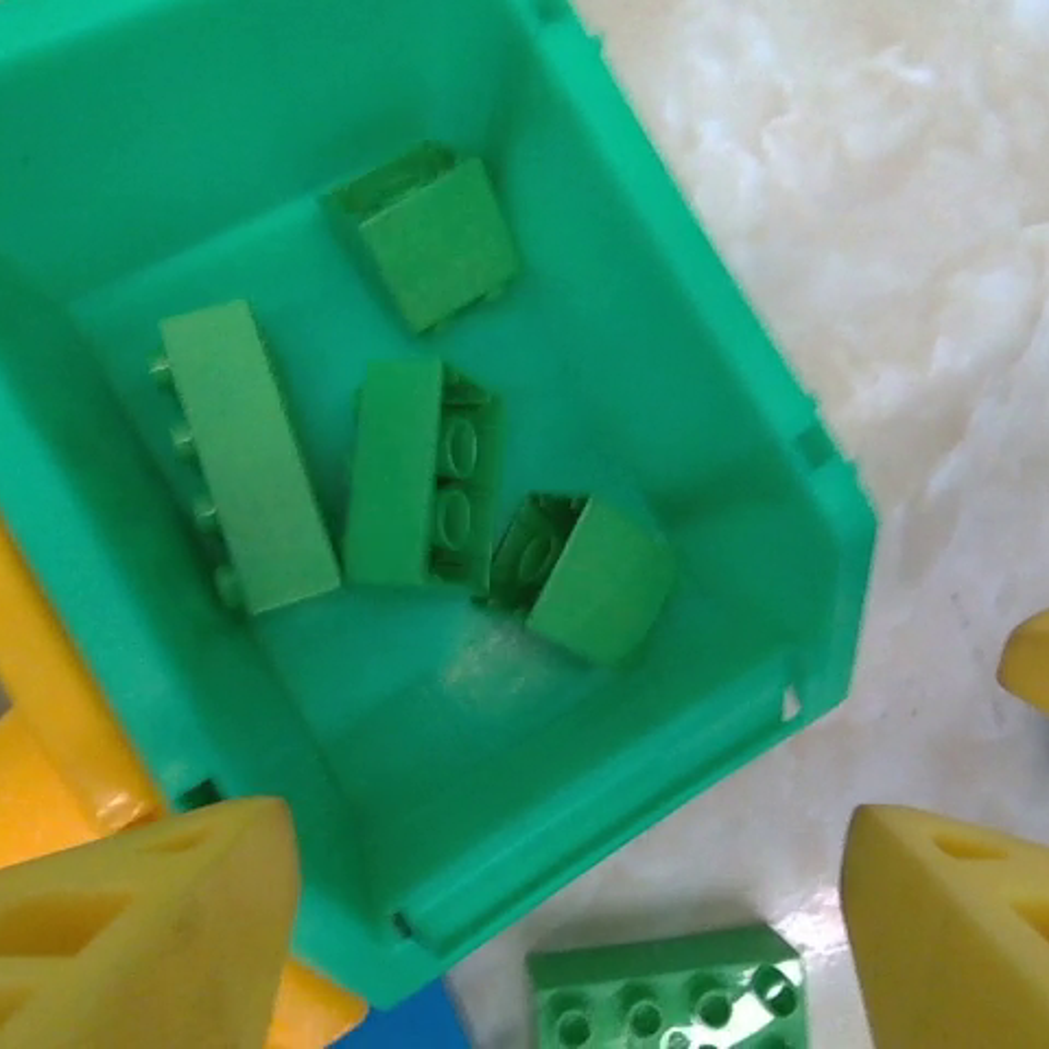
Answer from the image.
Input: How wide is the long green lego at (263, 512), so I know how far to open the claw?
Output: 1.9 cm.
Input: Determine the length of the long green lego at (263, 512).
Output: 6.2 cm.
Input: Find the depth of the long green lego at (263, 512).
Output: 17.2 cm.
